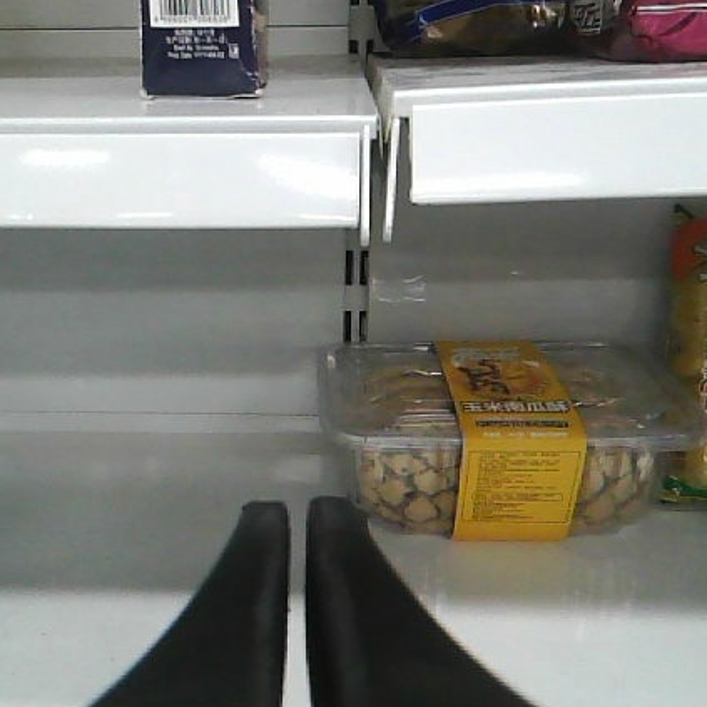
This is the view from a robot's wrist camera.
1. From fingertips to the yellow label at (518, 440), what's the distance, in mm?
397mm.
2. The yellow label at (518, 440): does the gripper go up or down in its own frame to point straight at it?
Down.
